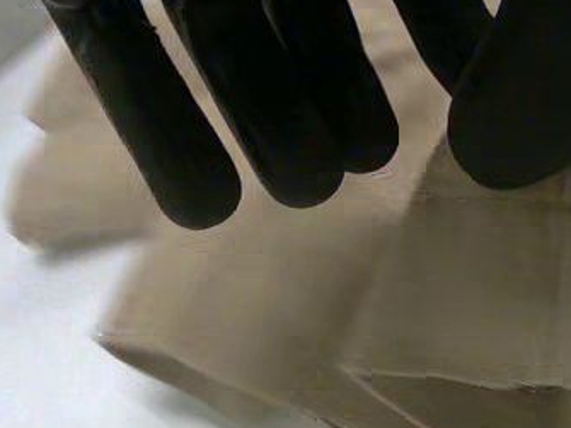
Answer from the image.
Checking: how far is pixel [104, 236] from my camera right now? Report lengths in mm. Just the number.

376

Of pixel [69, 321] and pixel [9, 242], is the latter farther from the camera?

Yes.

Can you see whether pixel [106, 379] or pixel [33, 67] is farther from the camera?

pixel [33, 67]

Pixel [79, 396] from pixel [60, 365], distance? Report lengths in mm. Just the number.

23

From the camera, how far is pixel [60, 365]? Report lengths in mm. Just the number.

323

Is pixel [79, 396] in excess of 800 millimeters from the lens?

No.

